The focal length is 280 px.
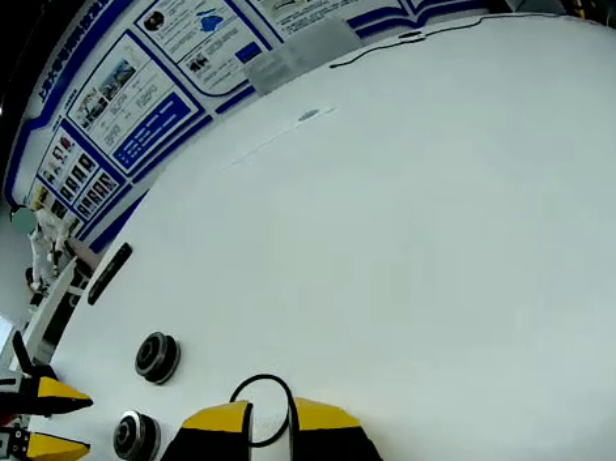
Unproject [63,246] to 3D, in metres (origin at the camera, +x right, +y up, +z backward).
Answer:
(-1.858, -0.042, -1.515)

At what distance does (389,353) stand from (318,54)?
3.390ft

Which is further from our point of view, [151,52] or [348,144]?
[151,52]

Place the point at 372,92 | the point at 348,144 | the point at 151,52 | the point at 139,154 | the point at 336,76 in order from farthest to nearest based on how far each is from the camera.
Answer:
the point at 139,154 > the point at 151,52 > the point at 336,76 > the point at 372,92 > the point at 348,144

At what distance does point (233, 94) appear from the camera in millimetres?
1998

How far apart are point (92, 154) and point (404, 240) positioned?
3098 mm

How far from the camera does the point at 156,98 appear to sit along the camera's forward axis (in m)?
1.912

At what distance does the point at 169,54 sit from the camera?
65.45 inches

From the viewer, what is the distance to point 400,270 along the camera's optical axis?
0.492 ft

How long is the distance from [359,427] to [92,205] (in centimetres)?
356.3

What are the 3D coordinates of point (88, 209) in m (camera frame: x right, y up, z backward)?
(-2.609, 0.362, -2.573)

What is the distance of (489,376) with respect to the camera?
0.086 m

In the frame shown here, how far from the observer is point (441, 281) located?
0.433ft

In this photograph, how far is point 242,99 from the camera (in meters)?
2.041

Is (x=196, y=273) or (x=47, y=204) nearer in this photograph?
(x=196, y=273)

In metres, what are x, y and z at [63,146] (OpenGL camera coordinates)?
(-2.522, 1.041, -2.001)

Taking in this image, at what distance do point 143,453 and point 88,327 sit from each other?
1.264ft

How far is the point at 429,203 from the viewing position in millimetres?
175

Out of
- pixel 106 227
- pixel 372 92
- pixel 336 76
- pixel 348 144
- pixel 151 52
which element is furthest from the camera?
pixel 106 227

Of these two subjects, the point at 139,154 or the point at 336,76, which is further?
the point at 139,154

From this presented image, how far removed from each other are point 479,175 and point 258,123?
56.8 cm

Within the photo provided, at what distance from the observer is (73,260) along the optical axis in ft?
4.927

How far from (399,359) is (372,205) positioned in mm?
118
